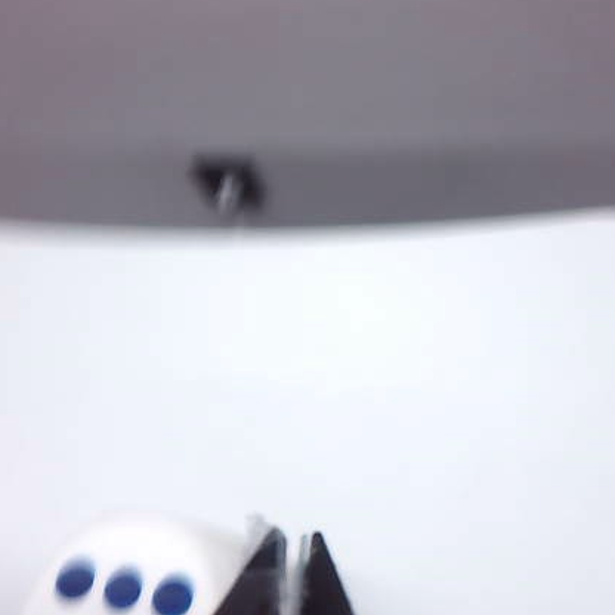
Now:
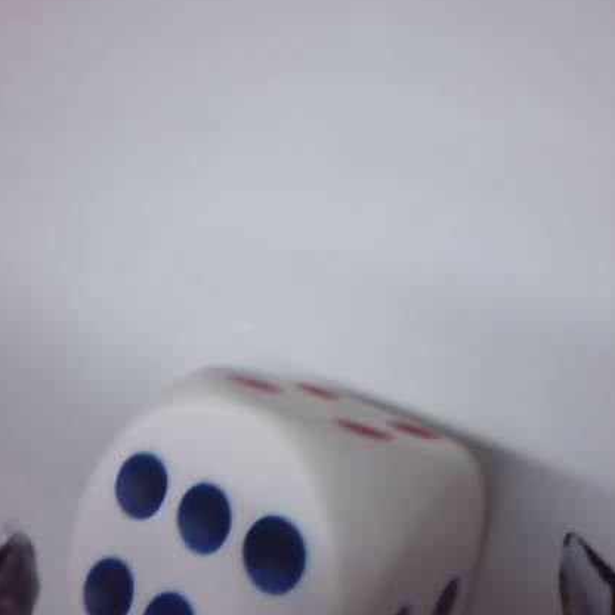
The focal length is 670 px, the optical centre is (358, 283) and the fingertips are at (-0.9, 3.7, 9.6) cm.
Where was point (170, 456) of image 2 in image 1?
[97, 554]
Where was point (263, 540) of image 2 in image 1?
[166, 589]
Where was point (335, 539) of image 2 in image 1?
[212, 576]
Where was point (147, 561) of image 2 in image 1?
out of view
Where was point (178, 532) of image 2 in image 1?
[104, 599]
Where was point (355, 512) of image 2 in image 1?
[222, 562]
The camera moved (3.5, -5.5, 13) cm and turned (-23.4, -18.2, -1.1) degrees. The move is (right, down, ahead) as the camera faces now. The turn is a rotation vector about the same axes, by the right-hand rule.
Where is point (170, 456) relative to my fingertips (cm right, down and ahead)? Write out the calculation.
Match in image 1: (97, 554)
Lens distortion: small
Without the rotation = (97, 554) rotated by (23.4, 18.2, 1.1) degrees = (332, 255)
Parallax in y = 255 - 456 = -201 px
Pixels from centre = 255 - 283 = -28 px
Depth = (focal length * move down - pixels from centre * move ahead) / parallax = (670 * (-5.5) - (-28) * 13) / (-201) = (-3685 - (-364)) / (-201) = -3321 / (-201) = 16.5 cm
Right of the camera = (x - centre x) * depth / focal length = (170 - 358) * 16.5 / 670 = -4.6 cm
Down from the camera = (y - centre y) * depth / focal length = (456 - 283) * 16.5 / 670 = 4.3 cm
From the fingertips = (right, down, depth) - fingertips = (-4.6, 4.3, 16.5) - (-0.9, 3.7, 9.6) = (-3.7, 0.6, 6.9) cm
Between the fingers? no
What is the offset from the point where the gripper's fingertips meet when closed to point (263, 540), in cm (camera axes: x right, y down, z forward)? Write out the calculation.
Match in image 1: (166, 589)
Lens distortion: small
Without the rotation = (166, 589) rotated by (23.4, 18.2, 1.1) degrees = (391, 288)
Parallax in y = 288 - 540 = -252 px
Pixels from centre = 288 - 283 = 5 px
Depth = (focal length * move down - pixels from centre * move ahead) / parallax = (670 * (-5.5) - 5 * 13) / (-252) = (-3685 - 65) / (-252) = -3750 / (-252) = 14.9 cm
Right of the camera = (x - centre x) * depth / focal length = (263 - 358) * 14.9 / 670 = -2.1 cm
Down from the camera = (y - centre y) * depth / focal length = (540 - 283) * 14.9 / 670 = 5.7 cm
From the fingertips = (right, down, depth) - fingertips = (-2.1, 5.7, 14.9) - (-0.9, 3.7, 9.6) = (-1.2, 2.0, 5.3) cm
Between the fingers? no
